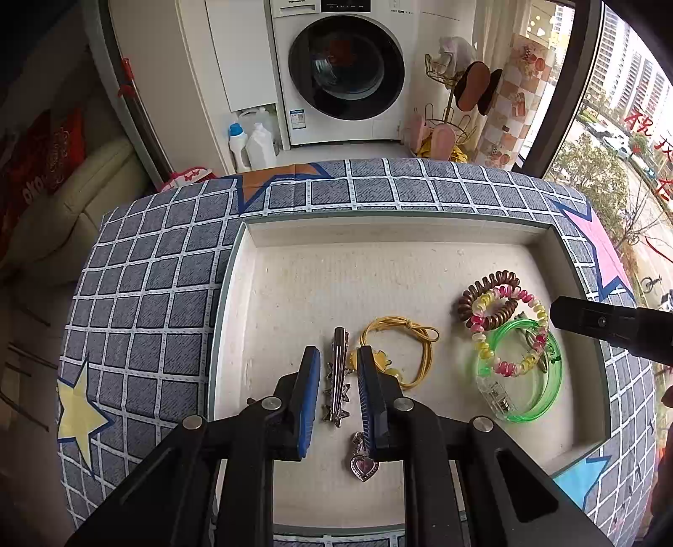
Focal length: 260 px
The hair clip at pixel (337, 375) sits 0.159 m from the camera.
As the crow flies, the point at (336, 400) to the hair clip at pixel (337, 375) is 0.016 m.
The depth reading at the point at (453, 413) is 0.148 m.
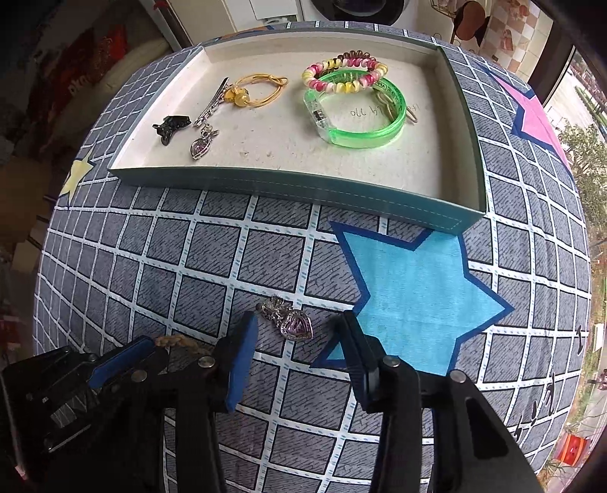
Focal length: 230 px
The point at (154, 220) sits 0.167 m from the camera.
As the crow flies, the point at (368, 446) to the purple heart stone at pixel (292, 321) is 0.097 m.
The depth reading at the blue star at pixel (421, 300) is 0.122 m.
